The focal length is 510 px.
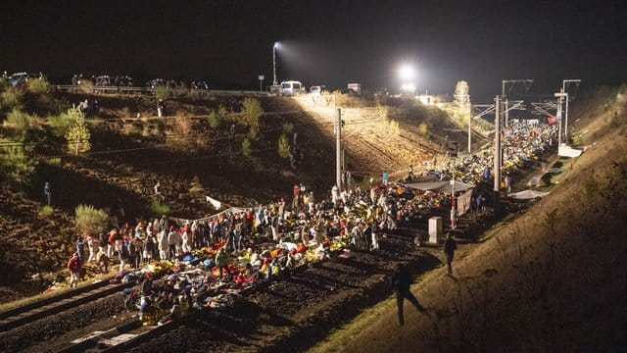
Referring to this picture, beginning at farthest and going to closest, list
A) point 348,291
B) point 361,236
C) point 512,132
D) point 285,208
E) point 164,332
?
point 512,132, point 285,208, point 361,236, point 348,291, point 164,332

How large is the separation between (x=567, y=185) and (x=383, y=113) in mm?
41784

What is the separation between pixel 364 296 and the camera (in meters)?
18.3

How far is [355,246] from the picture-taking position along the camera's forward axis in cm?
2320

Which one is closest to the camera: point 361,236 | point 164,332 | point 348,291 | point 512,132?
point 164,332

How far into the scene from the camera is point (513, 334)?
411 inches

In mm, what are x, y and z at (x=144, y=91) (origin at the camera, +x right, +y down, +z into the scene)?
(-15143, -7594, 45344)

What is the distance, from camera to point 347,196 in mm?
29375

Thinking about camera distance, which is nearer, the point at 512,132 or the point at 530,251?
the point at 530,251

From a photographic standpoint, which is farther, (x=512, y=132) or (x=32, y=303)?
(x=512, y=132)

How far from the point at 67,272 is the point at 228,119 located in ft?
80.5

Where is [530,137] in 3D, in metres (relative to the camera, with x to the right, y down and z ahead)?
(30.50, -5.44, 71.12)

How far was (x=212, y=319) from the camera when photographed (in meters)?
15.5

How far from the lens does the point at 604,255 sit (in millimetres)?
12164

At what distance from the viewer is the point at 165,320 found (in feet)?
49.5

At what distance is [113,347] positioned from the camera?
13.2 metres

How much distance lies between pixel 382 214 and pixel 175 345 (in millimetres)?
15200

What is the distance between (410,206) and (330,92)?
4276 centimetres

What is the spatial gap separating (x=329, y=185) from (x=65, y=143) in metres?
19.1

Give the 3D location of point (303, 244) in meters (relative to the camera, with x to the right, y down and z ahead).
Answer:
(-0.46, 3.01, 22.41)

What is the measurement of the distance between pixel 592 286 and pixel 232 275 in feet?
39.6

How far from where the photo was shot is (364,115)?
64625 millimetres

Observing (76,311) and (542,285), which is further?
(76,311)
